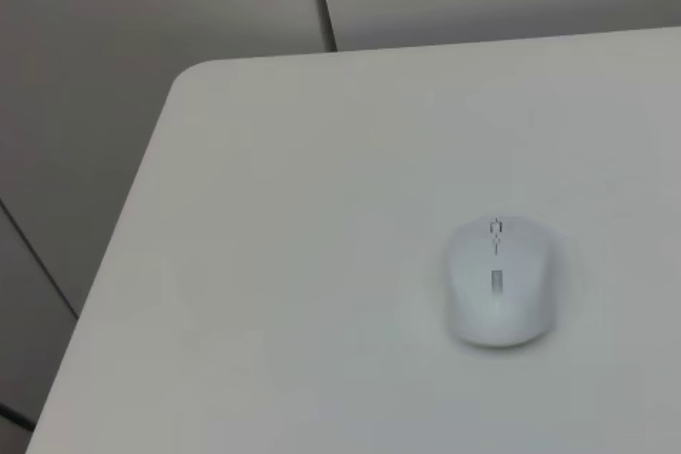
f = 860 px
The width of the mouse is 57 mm.
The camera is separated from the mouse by 458 mm.
